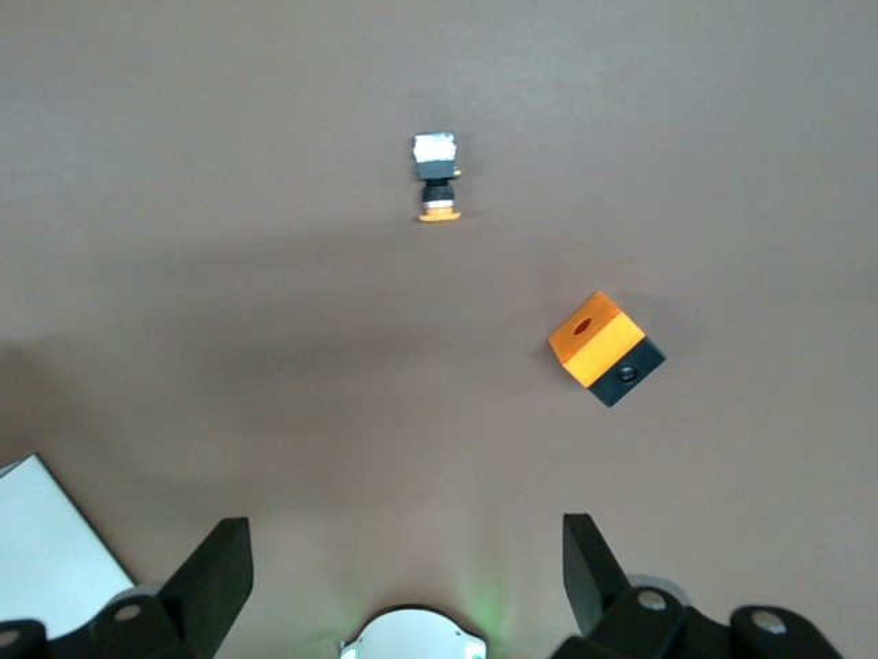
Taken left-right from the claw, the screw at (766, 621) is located sixty-nine millimetres to the right.
